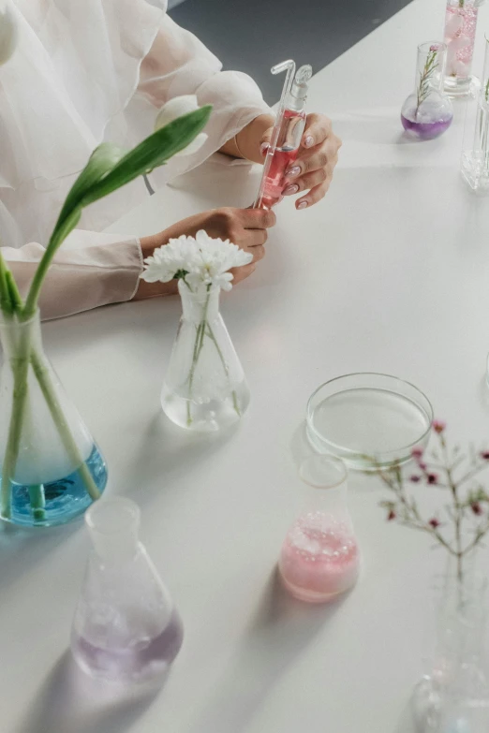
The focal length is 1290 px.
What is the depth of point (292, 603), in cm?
94.1
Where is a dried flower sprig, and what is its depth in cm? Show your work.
Pixel: (427, 76)
Edges: (416, 114), (436, 44)
Size in the image = sqrt((436 - 416)^2 + (114 - 44)^2) = 73 px
Real size: about 8.5 cm
Depth = focal length * real size / size in the image = 1290 * 8.5 / 73 = 150.2 cm
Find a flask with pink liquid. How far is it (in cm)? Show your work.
Pixel: (321, 536)
Edges: (316, 602), (327, 456)
Size in the image = sqrt((327 - 316)^2 + (602 - 456)^2) = 146 px
Real size: about 10.7 cm
Depth = focal length * real size / size in the image = 1290 * 10.7 / 146 = 94.5 cm
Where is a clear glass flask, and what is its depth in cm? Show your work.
Pixel: (124, 603)
Edges: (111, 500), (133, 681)
Size in the image = sqrt((133 - 111)^2 + (681 - 500)^2) = 182 px
Real size: about 12.6 cm
Depth = focal length * real size / size in the image = 1290 * 12.6 / 182 = 89.3 cm
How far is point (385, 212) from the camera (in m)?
1.370
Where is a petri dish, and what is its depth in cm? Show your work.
Pixel: (368, 419)
Edges: (306, 417), (432, 421)
Size in the image = sqrt((432 - 306)^2 + (421 - 417)^2) = 126 px
Real size: about 10.5 cm
Depth = focal length * real size / size in the image = 1290 * 10.5 / 126 = 107.5 cm
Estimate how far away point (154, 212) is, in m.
1.401
